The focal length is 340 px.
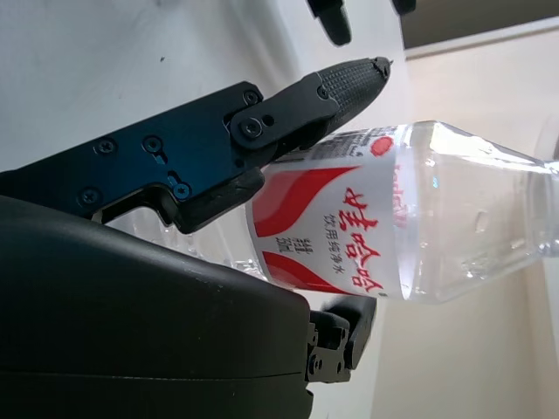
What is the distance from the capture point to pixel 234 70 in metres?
0.207

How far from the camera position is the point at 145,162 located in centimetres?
7.2

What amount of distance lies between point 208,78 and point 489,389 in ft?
2.232

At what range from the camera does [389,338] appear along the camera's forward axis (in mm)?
673

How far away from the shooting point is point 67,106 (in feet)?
0.397

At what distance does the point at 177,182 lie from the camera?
0.246 ft

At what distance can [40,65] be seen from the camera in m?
0.113

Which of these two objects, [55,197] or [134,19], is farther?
[134,19]

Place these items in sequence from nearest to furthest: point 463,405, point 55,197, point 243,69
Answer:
point 55,197 < point 243,69 < point 463,405

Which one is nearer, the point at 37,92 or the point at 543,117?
the point at 37,92

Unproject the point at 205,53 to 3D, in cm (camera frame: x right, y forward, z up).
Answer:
(-4.4, 18.4, 8.5)

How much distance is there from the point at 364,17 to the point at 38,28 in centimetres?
46.3

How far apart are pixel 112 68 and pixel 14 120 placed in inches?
1.72

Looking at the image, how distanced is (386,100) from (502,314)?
1.464 ft

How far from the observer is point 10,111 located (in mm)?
106

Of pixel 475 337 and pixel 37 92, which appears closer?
pixel 37 92

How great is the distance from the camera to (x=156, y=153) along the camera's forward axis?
0.242ft

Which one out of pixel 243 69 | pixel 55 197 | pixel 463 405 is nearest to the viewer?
pixel 55 197

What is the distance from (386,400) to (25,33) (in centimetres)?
71.0

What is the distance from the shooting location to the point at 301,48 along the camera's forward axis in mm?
290

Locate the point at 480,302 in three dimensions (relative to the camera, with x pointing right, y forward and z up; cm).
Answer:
(36.9, 64.8, -17.5)

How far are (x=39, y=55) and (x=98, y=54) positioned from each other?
0.022m

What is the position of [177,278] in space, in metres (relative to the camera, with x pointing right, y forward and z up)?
(-0.019, 0.060, -0.012)
